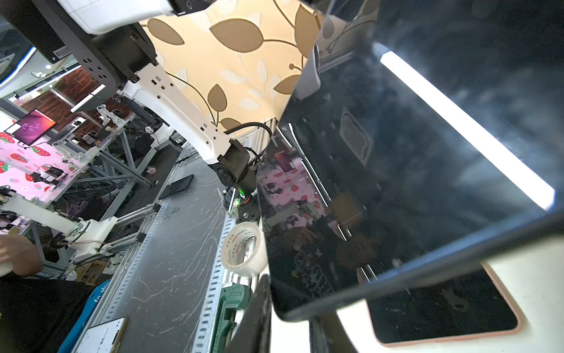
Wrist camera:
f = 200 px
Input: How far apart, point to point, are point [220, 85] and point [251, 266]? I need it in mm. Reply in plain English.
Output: Roughly 554 millimetres in a straight line.
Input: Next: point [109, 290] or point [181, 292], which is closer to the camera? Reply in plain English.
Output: Point [181, 292].
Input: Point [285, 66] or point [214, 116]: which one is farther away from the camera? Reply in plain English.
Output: Looks like point [214, 116].
